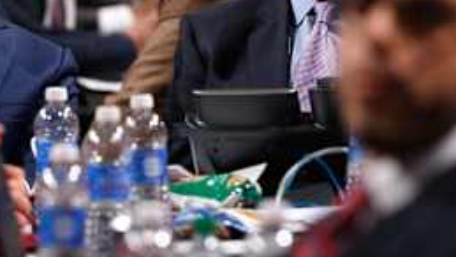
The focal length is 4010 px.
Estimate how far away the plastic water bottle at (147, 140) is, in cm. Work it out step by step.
Opposite edges: (145, 93), (148, 199)
Physical span ≈ 20.3 cm
Apparent span = √((148 - 145)² + (199 - 93)²) = 106 px
Distance = focal length · physical span / apparent span = 4010 · 20.3 / 106 = 768.0 cm
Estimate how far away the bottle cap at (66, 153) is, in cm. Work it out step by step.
Opposite edges: (48, 155), (79, 155)
Physical span ≈ 5.3 cm
Apparent span = 79 - 48 = 31 px
Distance = focal length · physical span / apparent span = 4010 · 5.3 / 31 = 685.6 cm
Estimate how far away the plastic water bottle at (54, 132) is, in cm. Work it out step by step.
Opposite edges: (46, 88), (46, 167)
Physical span ≈ 16.6 cm
Apparent span = 167 - 88 = 79 px
Distance = focal length · physical span / apparent span = 4010 · 16.6 / 79 = 842.6 cm
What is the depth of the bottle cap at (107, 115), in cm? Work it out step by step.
Opposite edges: (94, 114), (121, 114)
Physical span ≈ 5.1 cm
Apparent span = 121 - 94 = 27 px
Distance = focal length · physical span / apparent span = 4010 · 5.1 / 27 = 757.4 cm
